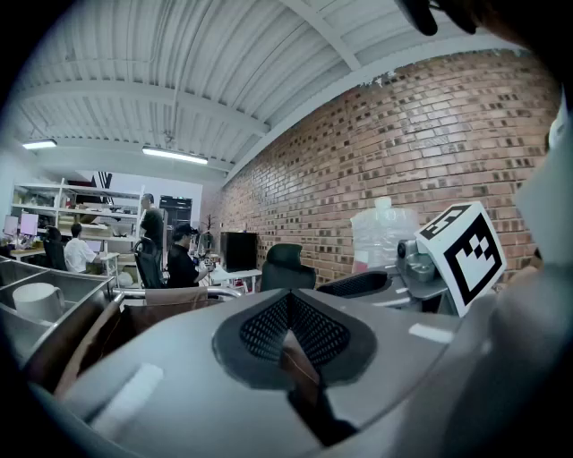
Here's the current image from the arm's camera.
Along the camera's viewing axis, the spot at pixel (252, 312) is 2.6 inches out.
In camera coordinates, the spot at pixel (383, 292) has a depth of 4.0 inches.
The actual distance between the spot at pixel (252, 312) and the spot at pixel (310, 326) is close to 1.6 inches.
Measured in 3D, the distance from the spot at pixel (221, 313) to the spot at pixel (315, 319) is 2.2 inches.
